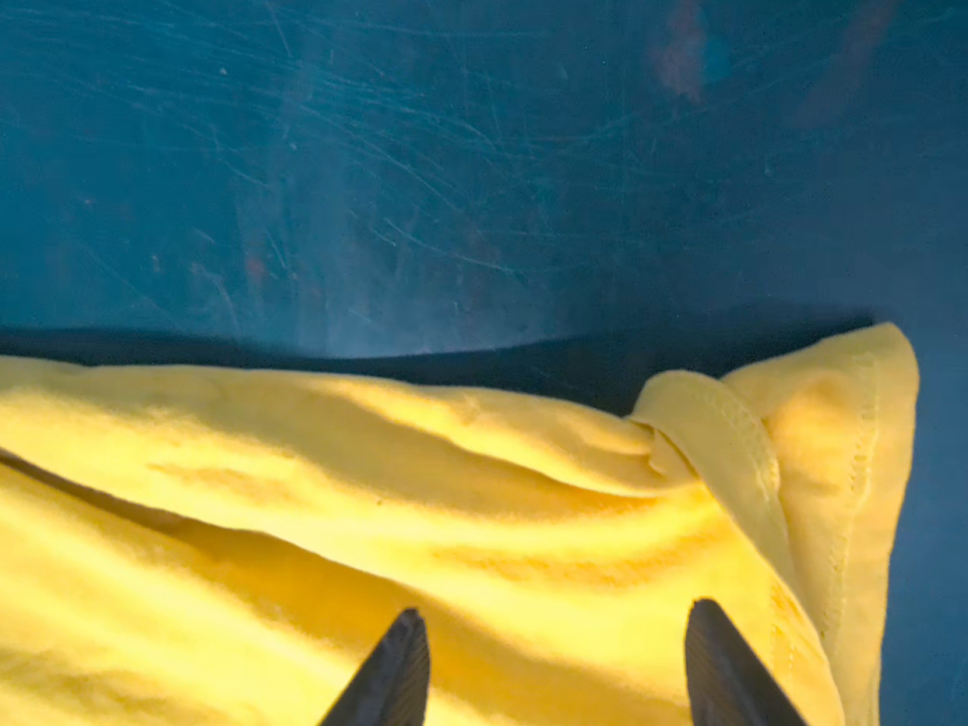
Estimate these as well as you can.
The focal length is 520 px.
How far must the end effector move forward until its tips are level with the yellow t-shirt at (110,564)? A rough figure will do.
5 cm

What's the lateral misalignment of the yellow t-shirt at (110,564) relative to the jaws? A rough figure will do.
left by 13 cm

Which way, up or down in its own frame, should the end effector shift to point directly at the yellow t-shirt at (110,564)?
down

